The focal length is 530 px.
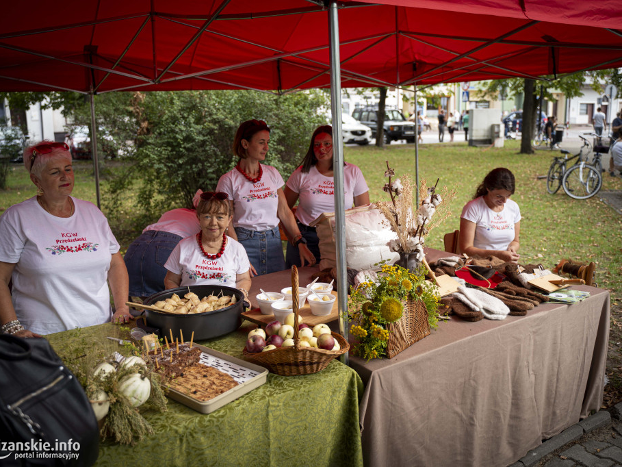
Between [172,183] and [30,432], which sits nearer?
[30,432]

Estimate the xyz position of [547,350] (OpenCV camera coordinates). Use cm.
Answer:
(130, 64, 293)

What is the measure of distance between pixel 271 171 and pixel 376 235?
4.61 ft

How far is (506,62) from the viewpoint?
16.6ft

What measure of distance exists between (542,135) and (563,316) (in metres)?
24.9

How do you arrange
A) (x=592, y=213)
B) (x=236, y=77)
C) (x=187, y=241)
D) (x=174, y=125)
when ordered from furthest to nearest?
(x=592, y=213), (x=174, y=125), (x=236, y=77), (x=187, y=241)

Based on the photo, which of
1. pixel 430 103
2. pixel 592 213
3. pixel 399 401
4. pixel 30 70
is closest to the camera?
pixel 399 401

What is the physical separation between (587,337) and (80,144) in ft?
61.0

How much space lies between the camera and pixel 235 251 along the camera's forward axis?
3022 millimetres

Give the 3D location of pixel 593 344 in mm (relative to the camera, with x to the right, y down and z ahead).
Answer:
(1716, 675, 3258)

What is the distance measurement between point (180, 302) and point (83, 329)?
1.79ft

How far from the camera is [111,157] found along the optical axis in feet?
30.8

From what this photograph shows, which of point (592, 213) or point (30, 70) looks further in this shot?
point (592, 213)

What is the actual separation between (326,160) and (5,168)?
474 inches

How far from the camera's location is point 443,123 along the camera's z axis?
85.8ft

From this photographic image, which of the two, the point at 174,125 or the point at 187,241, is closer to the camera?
the point at 187,241

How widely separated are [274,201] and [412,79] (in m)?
2.38

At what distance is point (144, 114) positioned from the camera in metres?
8.30

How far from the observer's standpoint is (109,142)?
343 inches

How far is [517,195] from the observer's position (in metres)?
11.8

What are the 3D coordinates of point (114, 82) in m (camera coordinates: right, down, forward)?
(-1.93, -1.48, 5.21)

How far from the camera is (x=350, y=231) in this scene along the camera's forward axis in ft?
10.5

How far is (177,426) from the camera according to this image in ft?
5.45
